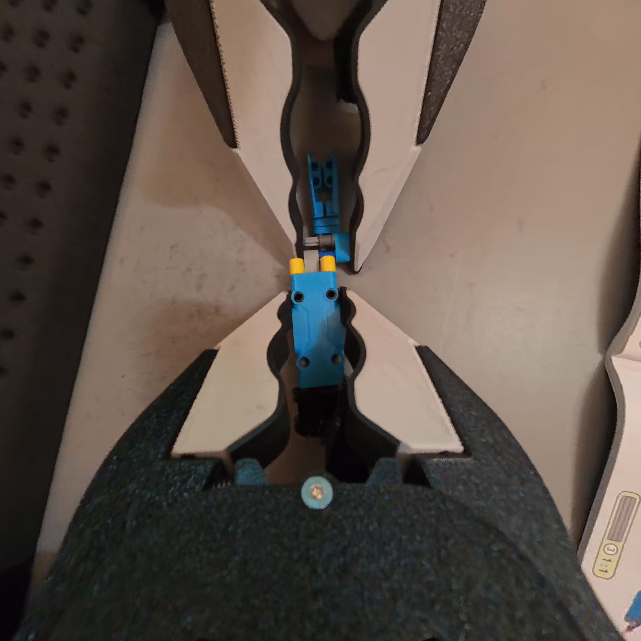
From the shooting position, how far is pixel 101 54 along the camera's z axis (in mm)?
155

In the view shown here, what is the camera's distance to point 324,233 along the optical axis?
0.15 m

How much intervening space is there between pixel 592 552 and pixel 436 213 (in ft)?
0.62

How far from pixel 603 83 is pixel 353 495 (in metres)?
0.24

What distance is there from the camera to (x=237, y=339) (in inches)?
3.85

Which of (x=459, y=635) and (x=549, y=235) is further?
(x=549, y=235)

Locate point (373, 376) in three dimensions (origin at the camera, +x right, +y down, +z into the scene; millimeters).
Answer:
(16, 17, 83)

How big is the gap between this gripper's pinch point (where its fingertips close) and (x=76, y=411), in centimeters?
16.9

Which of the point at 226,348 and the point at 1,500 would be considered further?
the point at 1,500

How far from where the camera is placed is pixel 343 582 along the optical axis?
41 millimetres

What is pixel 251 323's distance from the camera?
0.11 meters

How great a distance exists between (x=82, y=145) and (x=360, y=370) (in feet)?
0.67

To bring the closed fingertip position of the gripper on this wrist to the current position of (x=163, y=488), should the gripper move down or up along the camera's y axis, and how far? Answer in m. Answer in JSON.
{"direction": "down", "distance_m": 0.050}

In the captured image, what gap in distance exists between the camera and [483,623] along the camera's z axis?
3.7cm

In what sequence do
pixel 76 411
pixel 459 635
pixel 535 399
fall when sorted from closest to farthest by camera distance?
pixel 459 635 < pixel 535 399 < pixel 76 411

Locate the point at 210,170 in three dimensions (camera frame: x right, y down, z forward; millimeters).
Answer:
(-68, -93, 166)

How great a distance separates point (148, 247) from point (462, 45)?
179 millimetres

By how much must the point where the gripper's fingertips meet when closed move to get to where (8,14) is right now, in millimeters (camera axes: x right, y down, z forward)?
(-184, -166, 7)

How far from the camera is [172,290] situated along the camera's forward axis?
0.17m

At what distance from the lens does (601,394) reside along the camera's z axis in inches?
5.52

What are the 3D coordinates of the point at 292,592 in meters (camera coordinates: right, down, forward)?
(-0.004, 0.040, 0.040)

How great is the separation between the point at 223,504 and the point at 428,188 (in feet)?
0.56

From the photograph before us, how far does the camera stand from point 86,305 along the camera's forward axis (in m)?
0.17

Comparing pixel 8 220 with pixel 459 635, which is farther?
pixel 8 220

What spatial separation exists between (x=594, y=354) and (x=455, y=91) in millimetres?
162

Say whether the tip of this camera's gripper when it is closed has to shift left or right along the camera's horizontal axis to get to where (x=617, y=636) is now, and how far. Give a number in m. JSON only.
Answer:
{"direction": "right", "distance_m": 0.044}

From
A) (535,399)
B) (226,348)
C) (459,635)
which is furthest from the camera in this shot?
(535,399)
